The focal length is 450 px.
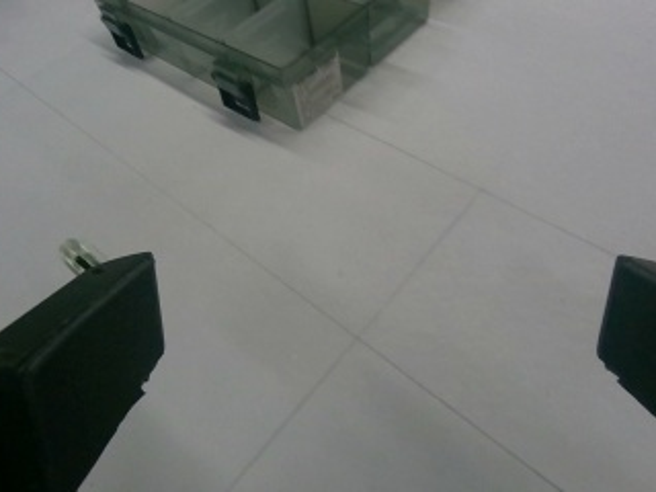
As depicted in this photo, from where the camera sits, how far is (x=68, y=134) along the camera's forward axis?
0.275 meters

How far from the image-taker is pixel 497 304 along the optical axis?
0.586 ft

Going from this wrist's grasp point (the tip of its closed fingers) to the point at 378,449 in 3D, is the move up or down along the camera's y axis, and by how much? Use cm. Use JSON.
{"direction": "down", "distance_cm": 6.5}

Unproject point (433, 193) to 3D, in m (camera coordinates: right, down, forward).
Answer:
(0.051, -0.025, 0.213)

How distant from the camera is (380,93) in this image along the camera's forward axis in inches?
10.07

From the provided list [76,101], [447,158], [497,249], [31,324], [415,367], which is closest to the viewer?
[31,324]

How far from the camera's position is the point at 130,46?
298 mm

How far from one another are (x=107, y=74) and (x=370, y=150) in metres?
0.198

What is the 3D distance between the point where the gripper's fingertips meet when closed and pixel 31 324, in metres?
0.072

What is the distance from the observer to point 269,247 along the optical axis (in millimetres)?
209

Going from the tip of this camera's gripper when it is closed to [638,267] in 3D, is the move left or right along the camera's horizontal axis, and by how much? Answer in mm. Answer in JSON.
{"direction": "right", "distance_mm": 45}

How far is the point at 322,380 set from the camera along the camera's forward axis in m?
0.172

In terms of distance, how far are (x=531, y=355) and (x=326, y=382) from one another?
3.08 inches

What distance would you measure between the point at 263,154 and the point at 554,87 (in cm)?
16.4

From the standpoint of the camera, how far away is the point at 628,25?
0.261 m

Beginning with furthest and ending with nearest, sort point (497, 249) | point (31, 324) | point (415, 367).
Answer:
point (497, 249), point (415, 367), point (31, 324)

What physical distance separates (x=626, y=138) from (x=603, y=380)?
12.6 cm

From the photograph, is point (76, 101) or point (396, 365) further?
point (76, 101)

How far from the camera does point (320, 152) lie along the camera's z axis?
0.237 m

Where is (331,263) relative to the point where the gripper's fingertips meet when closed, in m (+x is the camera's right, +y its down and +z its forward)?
(-0.010, 0.001, 0.087)

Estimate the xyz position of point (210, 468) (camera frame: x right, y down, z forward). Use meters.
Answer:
(-0.042, 0.080, 0.160)

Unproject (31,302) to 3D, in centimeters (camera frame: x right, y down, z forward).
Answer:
(-13.8, 2.6, 21.0)

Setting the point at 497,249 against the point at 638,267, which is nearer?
the point at 638,267

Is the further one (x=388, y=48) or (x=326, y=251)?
(x=388, y=48)

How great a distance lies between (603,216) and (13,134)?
1.104 feet

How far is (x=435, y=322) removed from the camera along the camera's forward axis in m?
0.178

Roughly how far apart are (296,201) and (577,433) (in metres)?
0.151
